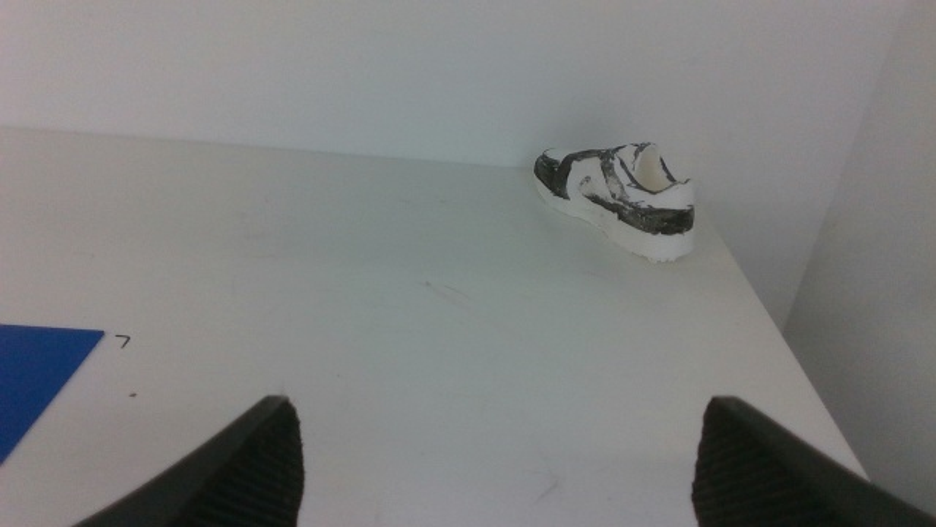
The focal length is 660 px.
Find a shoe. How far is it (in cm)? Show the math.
Pixel: (617, 196)
Opposite edges: (598, 229), (650, 142)
Size in pixels = √((650 - 598)² + (229 - 142)²) = 101 px
Real size ≈ 8.2 cm
Depth = focal length · real size / size in pixels = 660 · 8.2 / 101 = 53.6 cm
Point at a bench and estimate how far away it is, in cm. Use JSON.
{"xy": [438, 322], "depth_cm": 42.0}
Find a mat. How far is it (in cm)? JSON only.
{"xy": [35, 372], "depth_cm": 35.1}
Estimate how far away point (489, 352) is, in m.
0.398
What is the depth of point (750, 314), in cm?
46.0
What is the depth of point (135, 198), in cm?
52.6
